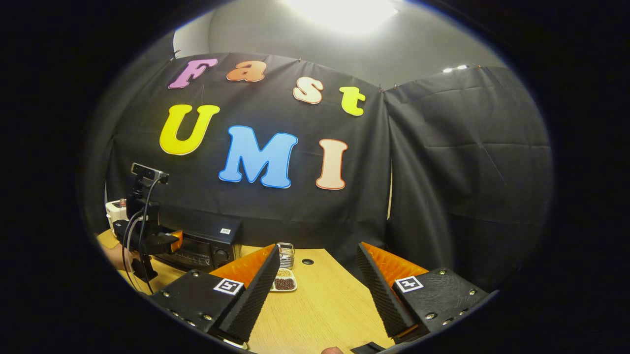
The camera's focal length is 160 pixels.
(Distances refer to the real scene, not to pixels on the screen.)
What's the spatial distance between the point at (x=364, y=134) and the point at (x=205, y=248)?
987 millimeters
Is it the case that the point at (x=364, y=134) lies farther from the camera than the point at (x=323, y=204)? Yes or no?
yes
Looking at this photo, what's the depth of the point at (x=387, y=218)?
892 millimeters
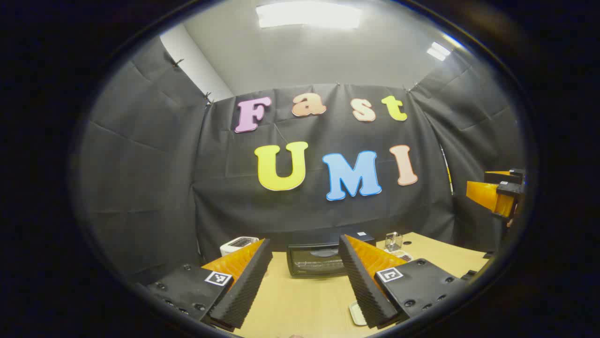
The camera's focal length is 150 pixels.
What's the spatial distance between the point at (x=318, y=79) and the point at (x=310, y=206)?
2303 millimeters
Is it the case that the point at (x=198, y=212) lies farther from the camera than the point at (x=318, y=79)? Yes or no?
no
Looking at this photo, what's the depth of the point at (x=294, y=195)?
922 millimeters
